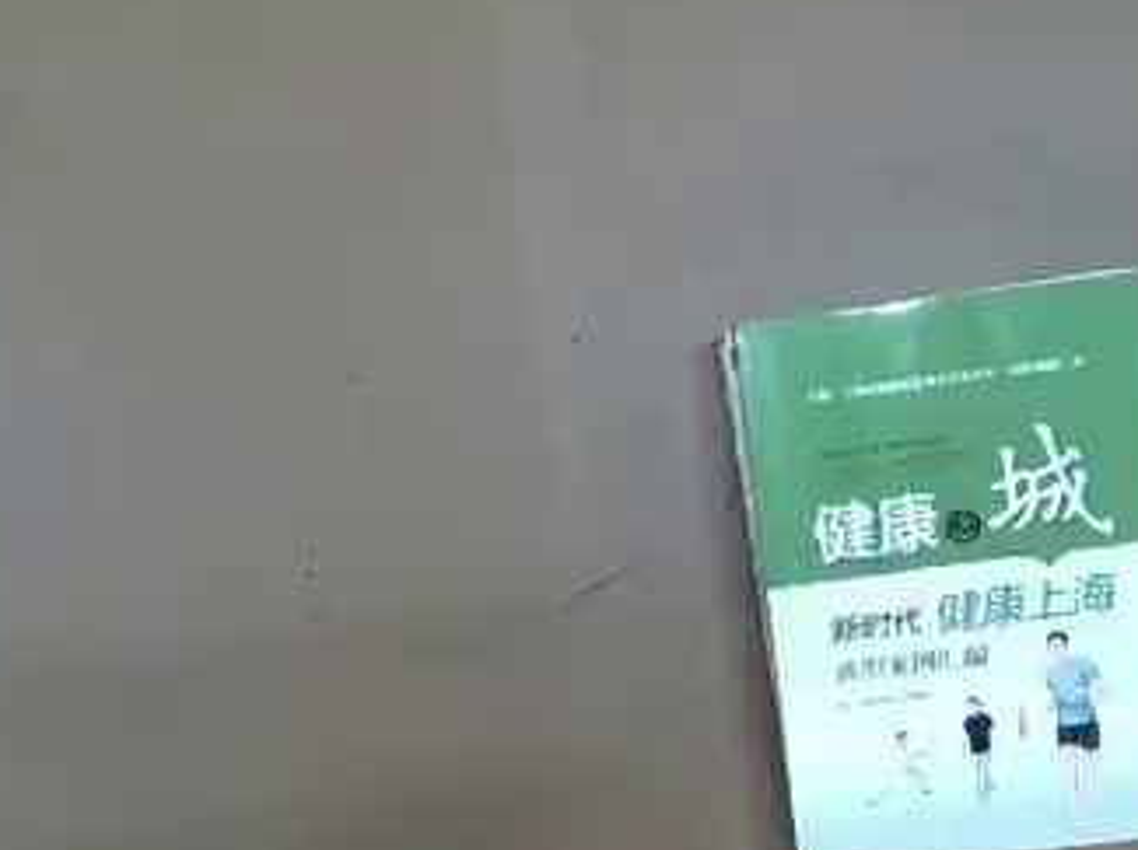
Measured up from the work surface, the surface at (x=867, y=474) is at 4.1 cm.
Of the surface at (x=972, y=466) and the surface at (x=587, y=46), the surface at (x=972, y=466) is higher.
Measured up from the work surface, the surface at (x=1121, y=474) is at 4.2 cm.
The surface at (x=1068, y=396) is 4.3 cm above the work surface.
